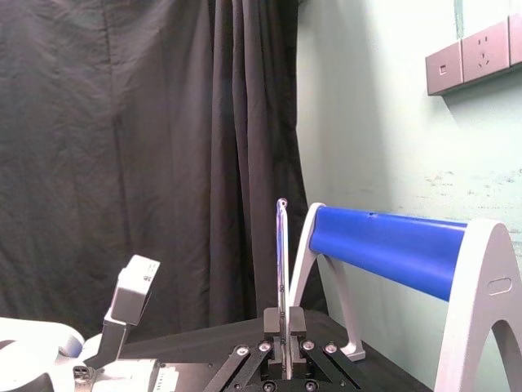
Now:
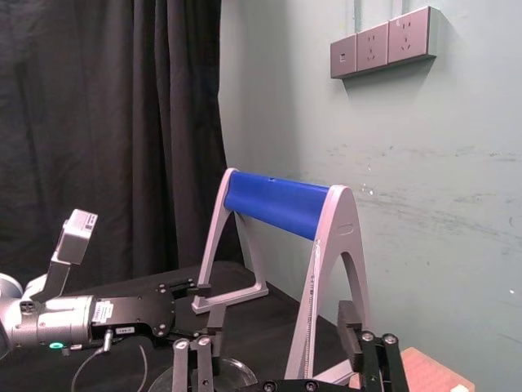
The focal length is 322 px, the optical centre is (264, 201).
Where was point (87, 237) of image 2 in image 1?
[144, 291]
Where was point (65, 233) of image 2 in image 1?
[119, 287]
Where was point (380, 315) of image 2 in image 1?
out of view
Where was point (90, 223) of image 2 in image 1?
[150, 273]
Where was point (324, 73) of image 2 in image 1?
[418, 91]
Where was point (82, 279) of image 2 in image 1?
[162, 321]
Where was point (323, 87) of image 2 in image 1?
[417, 108]
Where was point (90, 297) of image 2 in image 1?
[152, 362]
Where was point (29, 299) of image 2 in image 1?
[83, 363]
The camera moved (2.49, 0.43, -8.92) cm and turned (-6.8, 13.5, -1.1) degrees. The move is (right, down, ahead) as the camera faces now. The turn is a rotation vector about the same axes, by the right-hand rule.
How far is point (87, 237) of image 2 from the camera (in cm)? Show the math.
Same point in image 1: (144, 291)
Lens distortion: small
With the camera's turn undone = (144, 291) rotated by (6.8, -13.5, 1.1) degrees = (51, 256)
Shift in x = 51 − 87 = -36 px
Pixels from centre = 51 − 264 = -213 px
Depth = (focal length × move right − pixels from centre × move ahead) / shift = (322 × 2.49 − (-213) × (-8.92)) / (-36) = (801.78 − 1899.96) / (-36) = -1098.18 / (-36) = 30.5 cm
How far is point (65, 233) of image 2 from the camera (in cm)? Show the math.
Same point in image 1: (119, 287)
Lens distortion: small
With the camera's turn undone = (119, 287) rotated by (6.8, -13.5, 1.1) degrees = (19, 253)
Shift in x = 19 − 65 = -46 px
Pixels from centre = 19 − 264 = -245 px
Depth = (focal length × move right − pixels from centre × move ahead) / shift = (322 × 2.49 − (-245) × (-8.92)) / (-46) = (801.78 − 2185.4) / (-46) = -1383.62 / (-46) = 30.1 cm
